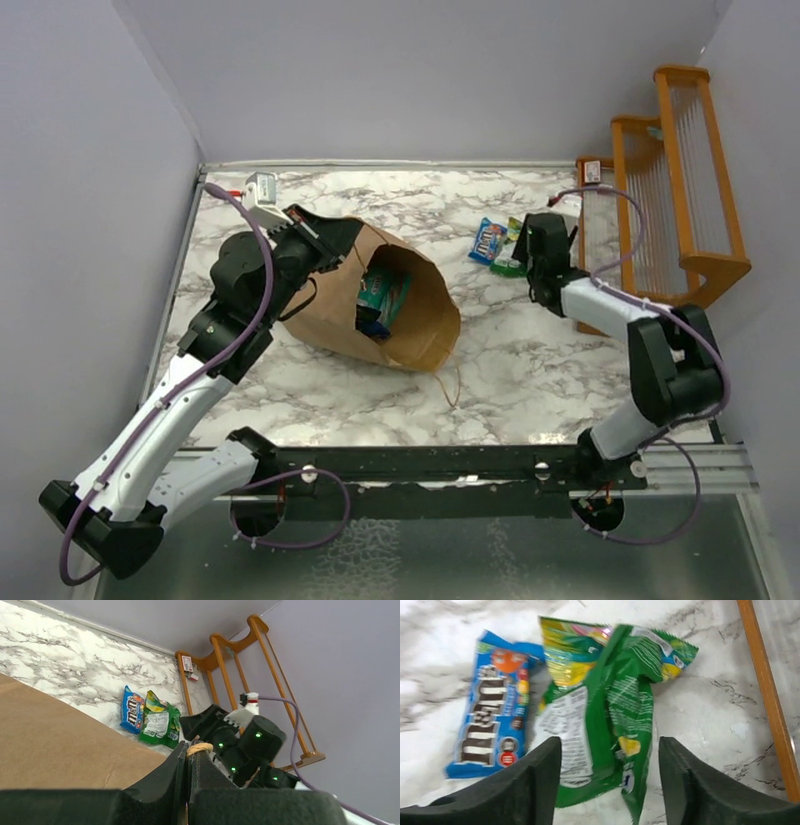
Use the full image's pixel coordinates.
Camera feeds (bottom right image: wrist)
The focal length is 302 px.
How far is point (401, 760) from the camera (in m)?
0.256
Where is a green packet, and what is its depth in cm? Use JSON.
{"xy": [607, 727], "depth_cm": 19.8}
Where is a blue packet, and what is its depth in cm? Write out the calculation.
Location: (493, 712)
Edges: (467, 704), (527, 720)
Size in the image = √((527 − 467)² + (720 − 704)²) = 62 px
Real size ≈ 5.1 cm
Distance from the camera = focal length × real size / size in the image = 302 × 5.1 / 62 = 24.8 cm
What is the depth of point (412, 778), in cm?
25.1
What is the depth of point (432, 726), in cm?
26.3
